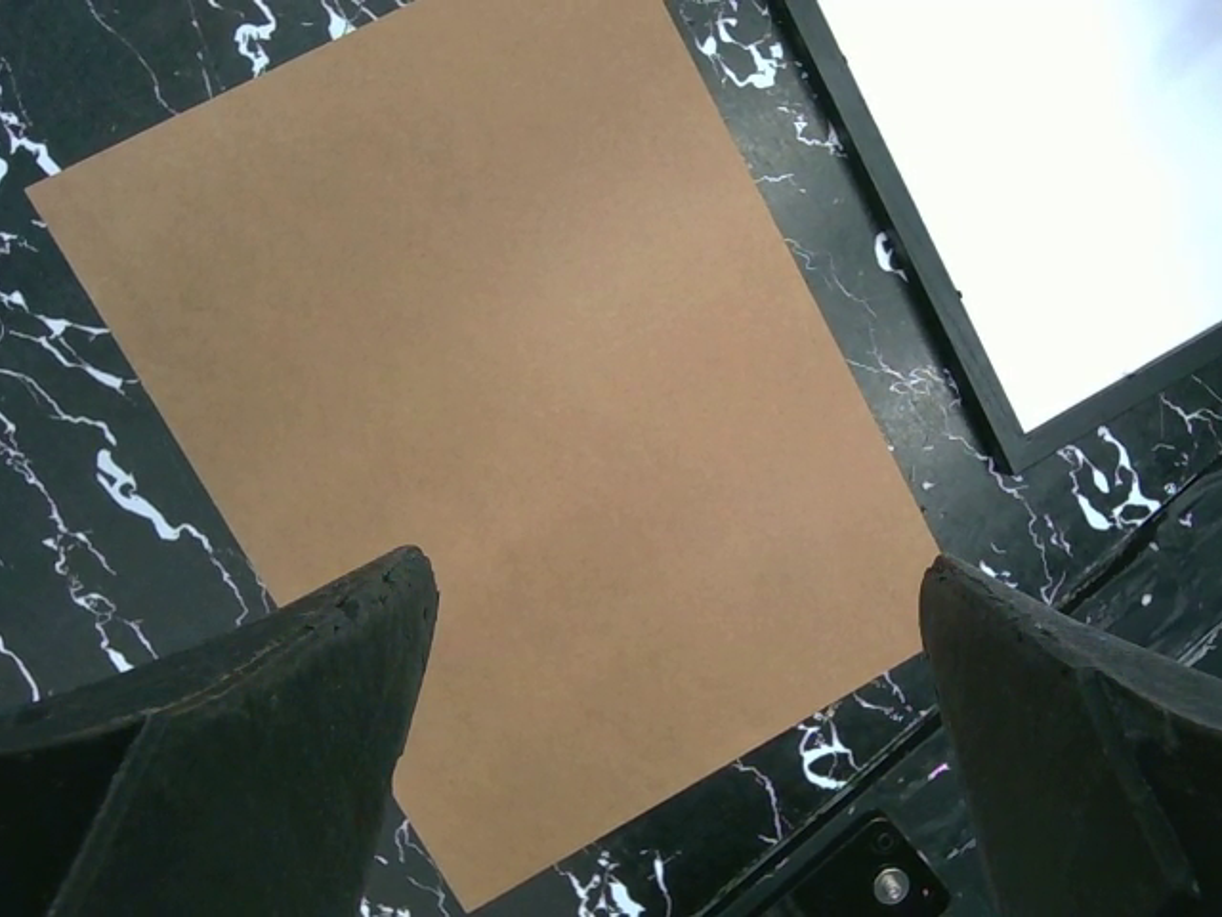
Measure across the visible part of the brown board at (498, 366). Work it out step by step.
Actual span ~ 40.1 cm
Endpoints: (317, 49), (724, 763)
Apparent span = sqrt((724 - 317)**2 + (763 - 49)**2) = 822 px
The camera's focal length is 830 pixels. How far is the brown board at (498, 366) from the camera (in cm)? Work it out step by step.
Distance from the camera = focal length * actual span / apparent span = 830 * 40.1 / 822 = 40.5 cm
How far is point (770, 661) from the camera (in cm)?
42.9
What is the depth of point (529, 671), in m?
0.41
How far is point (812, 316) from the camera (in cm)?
42.1
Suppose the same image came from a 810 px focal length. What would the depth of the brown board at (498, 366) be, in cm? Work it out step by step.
Distance from the camera = focal length * actual span / apparent span = 810 * 40.1 / 822 = 39.5 cm
